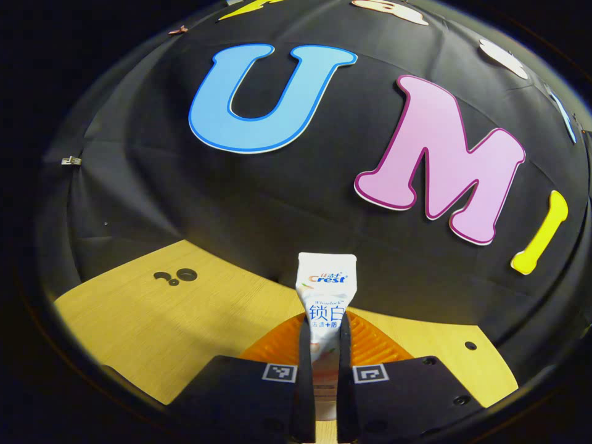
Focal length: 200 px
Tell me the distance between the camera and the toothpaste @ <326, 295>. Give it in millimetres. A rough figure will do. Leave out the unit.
131
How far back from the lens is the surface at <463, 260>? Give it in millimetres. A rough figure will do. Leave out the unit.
302
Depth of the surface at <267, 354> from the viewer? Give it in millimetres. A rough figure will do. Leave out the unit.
81
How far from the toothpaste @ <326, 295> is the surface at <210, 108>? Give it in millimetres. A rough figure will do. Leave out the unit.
448
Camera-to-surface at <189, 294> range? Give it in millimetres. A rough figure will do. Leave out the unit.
352
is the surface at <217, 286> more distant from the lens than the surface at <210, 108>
yes
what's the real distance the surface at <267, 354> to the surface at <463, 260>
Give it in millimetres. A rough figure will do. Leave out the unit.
433
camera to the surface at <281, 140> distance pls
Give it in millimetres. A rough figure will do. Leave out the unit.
326
